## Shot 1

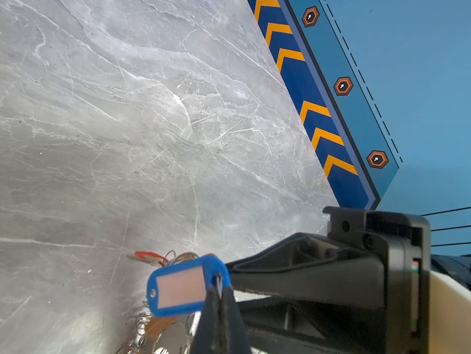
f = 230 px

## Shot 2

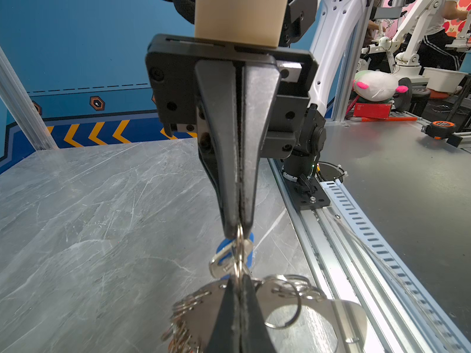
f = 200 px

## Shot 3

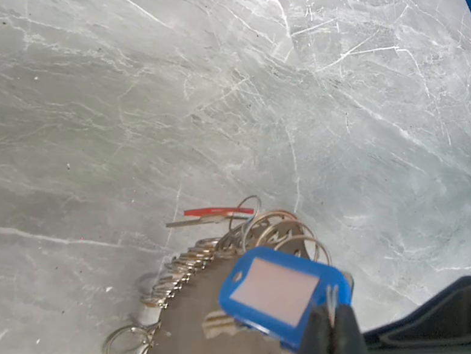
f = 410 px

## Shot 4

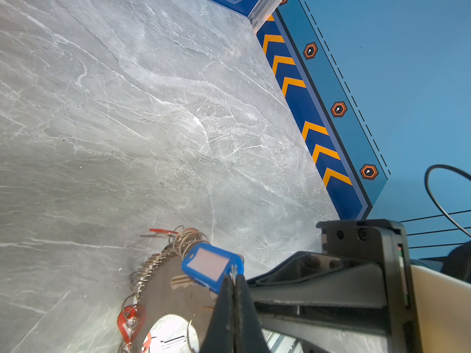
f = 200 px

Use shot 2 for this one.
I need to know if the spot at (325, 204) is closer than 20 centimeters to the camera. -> No
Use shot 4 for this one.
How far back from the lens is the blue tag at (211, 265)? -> 11.9 centimeters
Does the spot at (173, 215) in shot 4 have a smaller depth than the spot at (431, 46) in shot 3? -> Yes
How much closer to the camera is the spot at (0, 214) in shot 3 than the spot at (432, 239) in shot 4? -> 26.9 centimeters
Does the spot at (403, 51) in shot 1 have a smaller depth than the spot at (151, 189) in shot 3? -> No
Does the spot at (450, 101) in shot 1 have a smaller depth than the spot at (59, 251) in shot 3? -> No
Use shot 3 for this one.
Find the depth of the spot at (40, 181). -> 26.3 centimeters
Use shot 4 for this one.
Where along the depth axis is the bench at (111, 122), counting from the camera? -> 27.4 centimeters
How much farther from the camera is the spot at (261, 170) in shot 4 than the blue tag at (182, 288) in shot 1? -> 32.9 centimeters
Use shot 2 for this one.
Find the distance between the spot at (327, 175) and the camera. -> 44.8 centimeters
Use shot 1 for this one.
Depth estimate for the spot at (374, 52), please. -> 54.9 centimeters
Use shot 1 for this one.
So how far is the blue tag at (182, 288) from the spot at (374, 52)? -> 64.8 centimeters
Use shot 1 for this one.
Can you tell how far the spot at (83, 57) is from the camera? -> 27.3 centimeters
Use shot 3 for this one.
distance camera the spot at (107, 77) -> 28.7 centimeters
